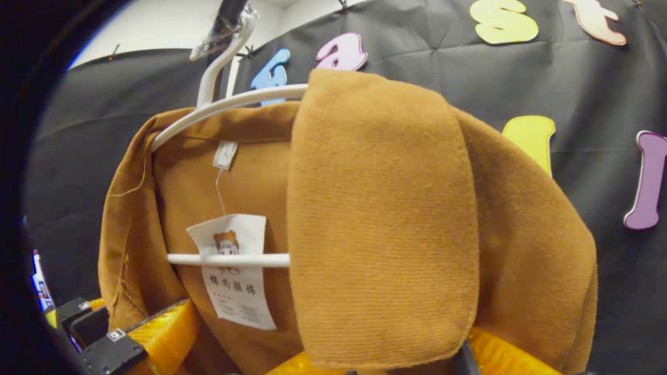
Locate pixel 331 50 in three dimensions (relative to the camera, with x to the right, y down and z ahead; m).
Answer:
(-0.049, -0.569, 0.854)

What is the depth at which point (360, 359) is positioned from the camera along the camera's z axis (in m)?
0.069

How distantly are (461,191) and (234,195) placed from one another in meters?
0.131

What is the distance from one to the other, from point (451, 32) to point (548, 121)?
1.432ft

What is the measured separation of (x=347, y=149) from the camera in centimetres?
9.3

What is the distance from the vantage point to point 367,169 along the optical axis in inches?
3.58

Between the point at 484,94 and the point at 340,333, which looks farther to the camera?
the point at 484,94

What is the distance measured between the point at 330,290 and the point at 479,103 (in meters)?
0.654

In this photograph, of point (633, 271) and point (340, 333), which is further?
point (633, 271)

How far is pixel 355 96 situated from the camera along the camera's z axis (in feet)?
0.337

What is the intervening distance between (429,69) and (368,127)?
27.36 inches

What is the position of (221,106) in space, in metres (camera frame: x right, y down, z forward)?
(-0.068, -0.054, 0.137)

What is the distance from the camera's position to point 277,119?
5.85 inches

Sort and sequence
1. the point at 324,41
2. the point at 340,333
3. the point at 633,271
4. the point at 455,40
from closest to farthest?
the point at 340,333 → the point at 633,271 → the point at 455,40 → the point at 324,41

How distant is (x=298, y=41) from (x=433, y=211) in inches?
45.50

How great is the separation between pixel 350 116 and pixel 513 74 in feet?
2.224

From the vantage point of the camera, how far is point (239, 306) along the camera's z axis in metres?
0.158

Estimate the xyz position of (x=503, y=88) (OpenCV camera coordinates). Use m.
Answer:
(0.400, -0.308, 0.522)

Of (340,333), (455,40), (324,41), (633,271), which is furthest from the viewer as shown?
(324,41)

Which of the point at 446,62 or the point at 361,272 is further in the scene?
the point at 446,62

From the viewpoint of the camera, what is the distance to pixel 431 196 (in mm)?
88

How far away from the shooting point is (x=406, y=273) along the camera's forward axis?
81mm

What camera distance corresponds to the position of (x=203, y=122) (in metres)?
0.162
